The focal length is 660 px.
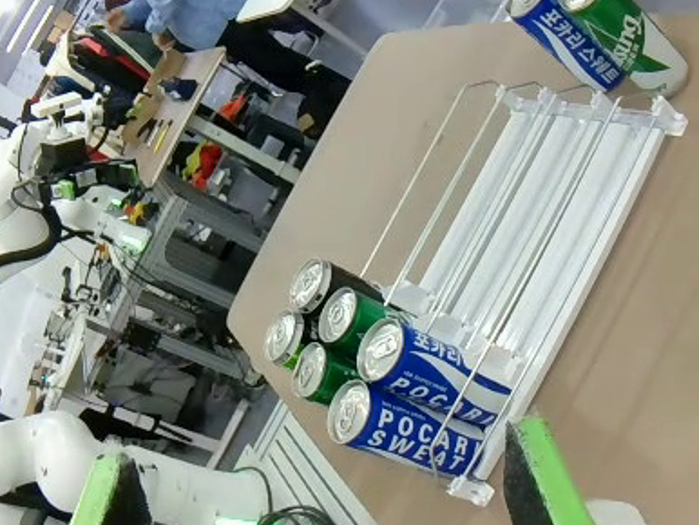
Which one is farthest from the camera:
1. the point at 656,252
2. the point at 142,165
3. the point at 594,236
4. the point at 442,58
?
the point at 142,165

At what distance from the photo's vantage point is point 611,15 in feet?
1.622

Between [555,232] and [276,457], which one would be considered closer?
[555,232]

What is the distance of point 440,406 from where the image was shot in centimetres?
50.3

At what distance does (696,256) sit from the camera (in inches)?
18.16

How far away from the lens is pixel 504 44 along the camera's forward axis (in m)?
0.804

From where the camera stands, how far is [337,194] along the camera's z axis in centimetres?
100.3

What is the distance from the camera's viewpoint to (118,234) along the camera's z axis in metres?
2.520

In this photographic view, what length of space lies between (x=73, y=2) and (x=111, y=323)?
143.28 inches

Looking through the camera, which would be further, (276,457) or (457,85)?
(276,457)

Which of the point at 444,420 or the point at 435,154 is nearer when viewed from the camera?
the point at 444,420

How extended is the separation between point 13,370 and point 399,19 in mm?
2672

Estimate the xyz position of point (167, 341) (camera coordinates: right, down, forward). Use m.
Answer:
(-0.821, 0.353, 2.870)

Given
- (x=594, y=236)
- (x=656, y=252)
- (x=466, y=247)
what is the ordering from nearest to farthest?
(x=656, y=252)
(x=594, y=236)
(x=466, y=247)

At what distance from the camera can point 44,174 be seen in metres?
0.884

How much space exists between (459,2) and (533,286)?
2.429m

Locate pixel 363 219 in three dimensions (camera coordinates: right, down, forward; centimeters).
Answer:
(1.9, -5.9, 90.6)

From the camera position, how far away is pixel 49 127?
88.5cm

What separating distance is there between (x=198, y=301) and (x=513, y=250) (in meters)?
2.633

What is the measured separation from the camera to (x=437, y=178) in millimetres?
799

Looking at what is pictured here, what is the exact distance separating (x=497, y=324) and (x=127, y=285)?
230.3 centimetres

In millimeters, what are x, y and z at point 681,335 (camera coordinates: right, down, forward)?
(247, 54, 445)

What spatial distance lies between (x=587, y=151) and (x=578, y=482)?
1.016 ft
